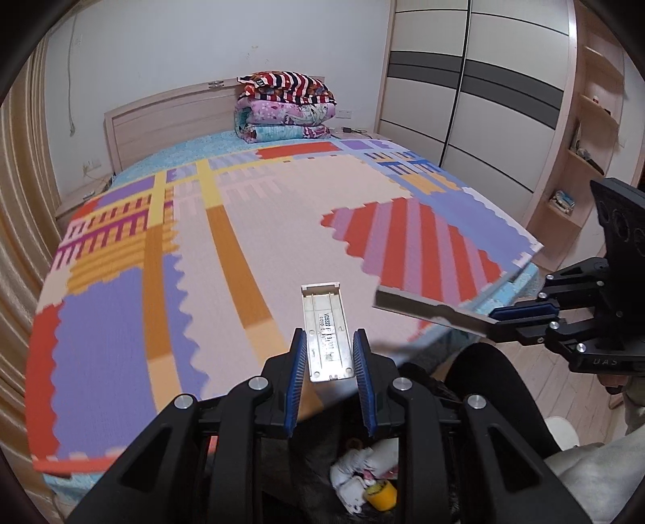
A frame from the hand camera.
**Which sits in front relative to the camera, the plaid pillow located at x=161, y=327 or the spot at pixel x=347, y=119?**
not in the image

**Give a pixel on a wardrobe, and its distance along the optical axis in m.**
x=476, y=105, 1.259m

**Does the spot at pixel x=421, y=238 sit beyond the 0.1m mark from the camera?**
yes

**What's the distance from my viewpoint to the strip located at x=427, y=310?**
0.155m

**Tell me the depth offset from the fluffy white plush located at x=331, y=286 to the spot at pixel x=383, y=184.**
not in the image

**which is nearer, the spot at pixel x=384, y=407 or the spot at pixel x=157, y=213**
the spot at pixel x=384, y=407

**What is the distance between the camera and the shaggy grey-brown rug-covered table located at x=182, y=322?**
not in view

